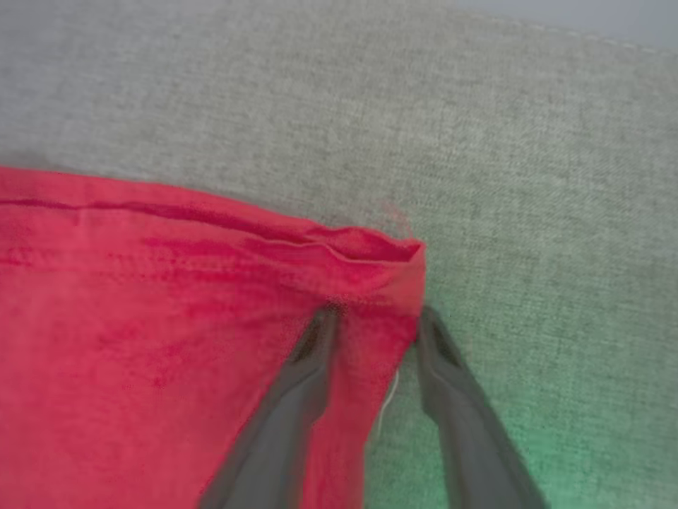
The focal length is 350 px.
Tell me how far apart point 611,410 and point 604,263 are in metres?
0.050

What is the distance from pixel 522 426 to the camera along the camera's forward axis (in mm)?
112

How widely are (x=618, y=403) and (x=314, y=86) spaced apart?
15.6 cm

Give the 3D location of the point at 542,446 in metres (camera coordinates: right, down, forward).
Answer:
(0.068, 0.064, 0.111)

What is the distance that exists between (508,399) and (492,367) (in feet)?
0.040

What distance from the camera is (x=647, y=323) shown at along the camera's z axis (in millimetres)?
110

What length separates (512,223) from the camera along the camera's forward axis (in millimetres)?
116

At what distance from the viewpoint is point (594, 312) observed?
4.47 inches

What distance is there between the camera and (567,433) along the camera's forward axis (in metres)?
0.110

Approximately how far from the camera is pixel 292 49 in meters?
0.136

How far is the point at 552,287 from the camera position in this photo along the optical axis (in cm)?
11.7

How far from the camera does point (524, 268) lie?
11.7cm

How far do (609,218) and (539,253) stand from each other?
0.088ft

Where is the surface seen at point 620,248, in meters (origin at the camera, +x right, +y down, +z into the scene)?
(0.099, -0.002, 0.114)

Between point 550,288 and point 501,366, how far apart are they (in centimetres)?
3.2

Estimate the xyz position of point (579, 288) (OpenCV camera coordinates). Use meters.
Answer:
(0.084, 0.012, 0.115)

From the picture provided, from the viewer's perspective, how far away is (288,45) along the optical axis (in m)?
0.136
